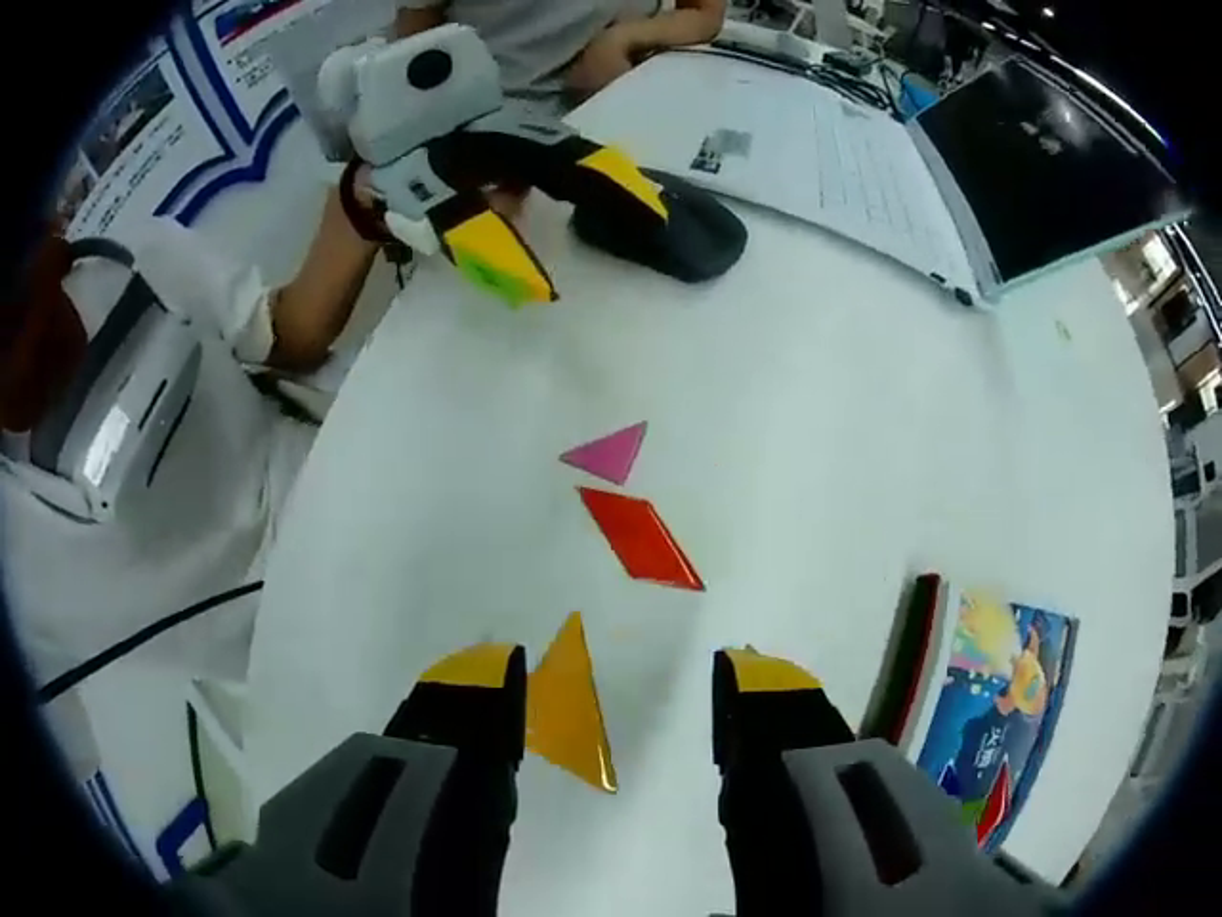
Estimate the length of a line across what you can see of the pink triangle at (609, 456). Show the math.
Real span: about 2.2 cm
Endpoints: (602, 438), (620, 484)
Apparent span = sqrt((620 - 602)^2 + (484 - 438)^2) = 49 px
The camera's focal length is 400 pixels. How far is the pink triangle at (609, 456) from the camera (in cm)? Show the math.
Distance = focal length * real span / apparent span = 400 * 2.2 / 49 = 18.0 cm
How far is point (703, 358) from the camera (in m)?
0.185
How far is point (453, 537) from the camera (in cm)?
16.2
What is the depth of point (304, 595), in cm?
15.3
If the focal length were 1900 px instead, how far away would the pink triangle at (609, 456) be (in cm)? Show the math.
Distance = focal length * real span / apparent span = 1900 * 2.2 / 49 = 85.3 cm
